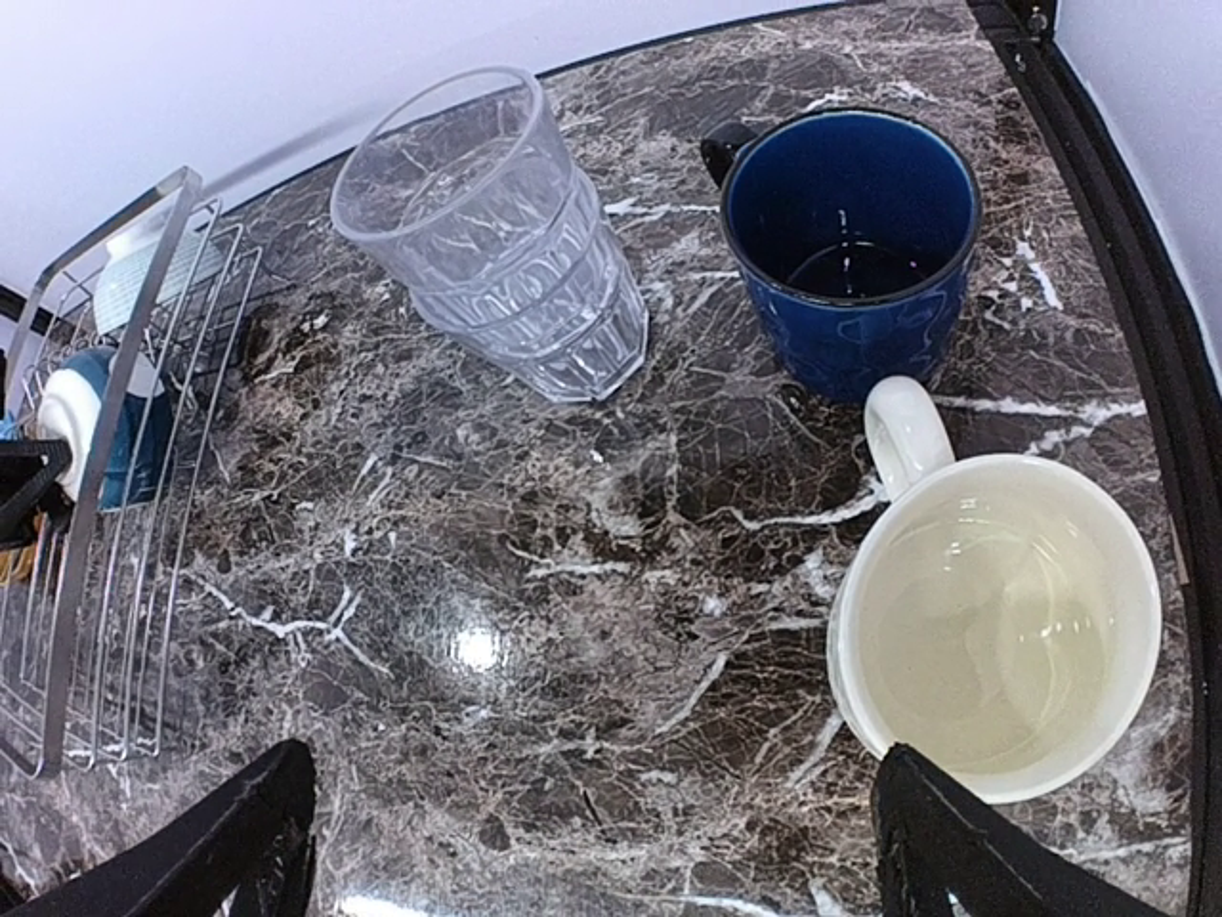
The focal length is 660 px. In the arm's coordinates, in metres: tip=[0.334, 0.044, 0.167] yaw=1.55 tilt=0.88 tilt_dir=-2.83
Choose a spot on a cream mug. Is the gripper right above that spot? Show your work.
Cream mug: at (995, 631)
Where the gripper would land: (749, 734)
Offset right in the image ≈ 0.095 m
Offset up in the image ≈ 0.029 m
Image right, in the arm's axes = (cos(yaw), sin(yaw)) = (cos(1.55), sin(1.55)) = (0.021, 1.000)
Image up, in the arm's axes = (-sin(yaw), cos(yaw)) = (-1.000, 0.021)
Move = offset right · image right + offset up · image up = 0.095 · (0.021, 1.000) + 0.029 · (-1.000, 0.021) = (-0.027, 0.096) m
New position = tip + move = (0.334, 0.044) + (-0.027, 0.096) = (0.307, 0.140) m
Length of the move = √((-0.027)² + 0.096²) = 0.100 m
Lined up (within 0.02 m)? 0.100 ≥ 0.02, so no
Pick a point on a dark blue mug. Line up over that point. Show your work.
Dark blue mug: at (850, 205)
Where the gripper would land: (749, 734)
Offset right in the image ≈ 0.067 m
Offset up in the image ≈ 0.198 m
Image right, in the arm's axes = (cos(yaw), sin(yaw)) = (cos(1.55), sin(1.55)) = (0.021, 1.000)
Image up, in the arm's axes = (-sin(yaw), cos(yaw)) = (-1.000, 0.021)
Move = offset right · image right + offset up · image up = 0.067 · (0.021, 1.000) + 0.198 · (-1.000, 0.021) = (-0.197, 0.071) m
New position = tip + move = (0.334, 0.044) + (-0.197, 0.071) = (0.137, 0.115) m
Length of the move = √((-0.197)² + 0.071²) = 0.209 m
Lined up before moving (within 0.02 m)? 0.209 ≥ 0.02, so no
